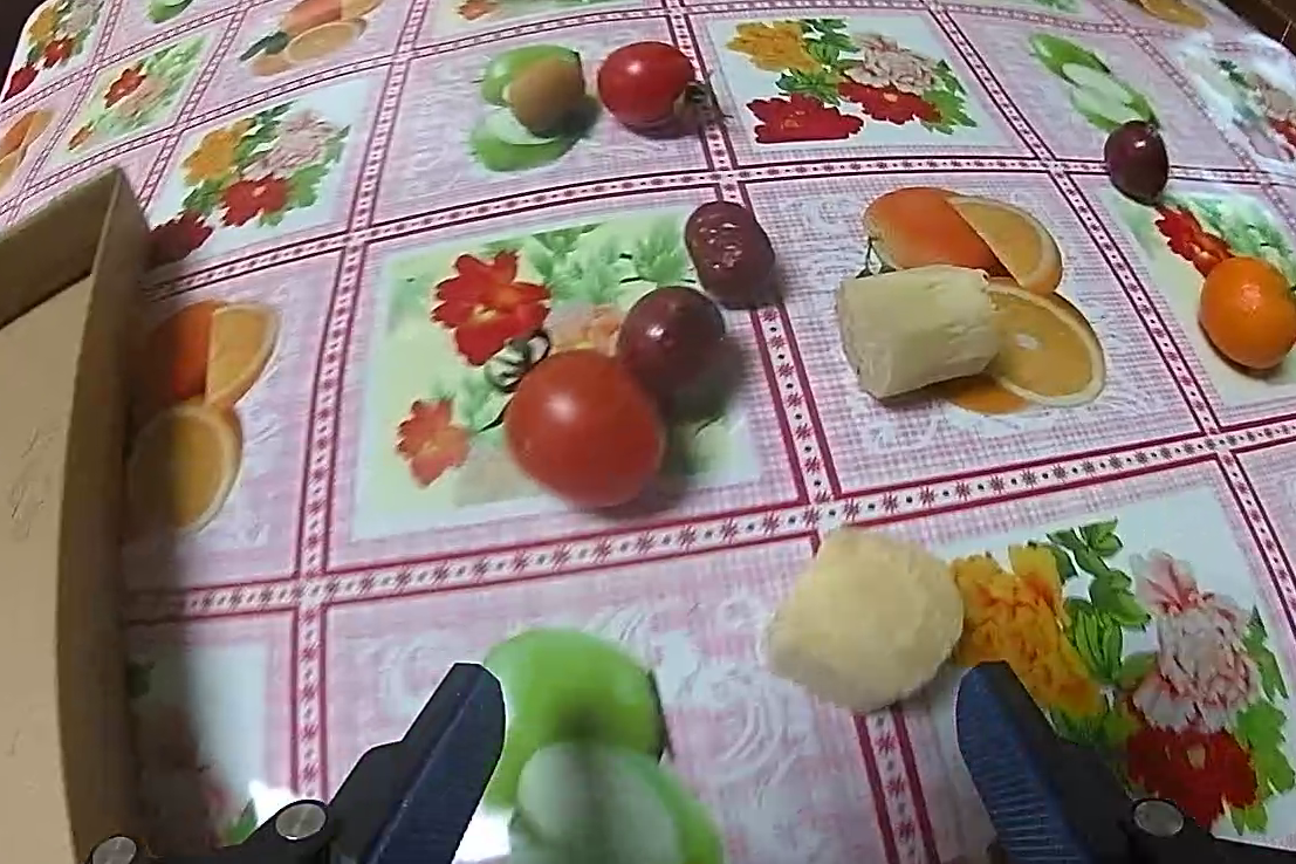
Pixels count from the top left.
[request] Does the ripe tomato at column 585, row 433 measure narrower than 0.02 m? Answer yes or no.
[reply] no
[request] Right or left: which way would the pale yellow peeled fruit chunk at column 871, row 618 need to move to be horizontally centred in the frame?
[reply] left
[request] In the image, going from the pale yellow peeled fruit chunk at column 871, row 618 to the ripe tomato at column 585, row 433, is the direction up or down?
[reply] up
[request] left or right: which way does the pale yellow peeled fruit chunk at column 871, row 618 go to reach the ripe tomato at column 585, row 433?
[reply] left
